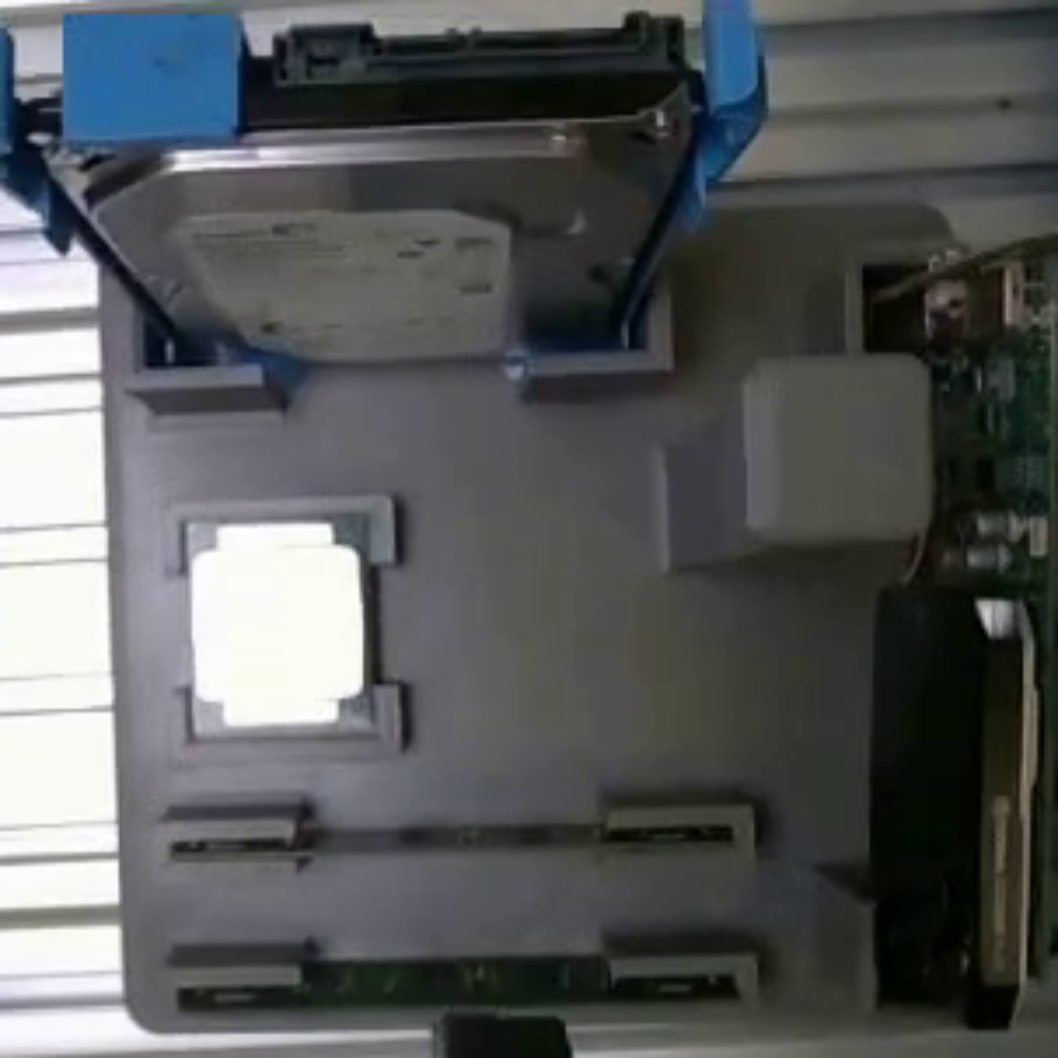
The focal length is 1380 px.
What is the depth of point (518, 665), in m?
0.35
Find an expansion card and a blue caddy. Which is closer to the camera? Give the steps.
Expansion card: at (982, 455), depth ≈ 28.6 cm
Blue caddy: at (96, 82), depth ≈ 20.1 cm
Compare the depths: 20.1 < 28.6
Closer: blue caddy
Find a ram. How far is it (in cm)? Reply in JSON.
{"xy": [455, 975], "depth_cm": 35.0}
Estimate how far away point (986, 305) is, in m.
0.28
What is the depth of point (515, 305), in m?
0.30
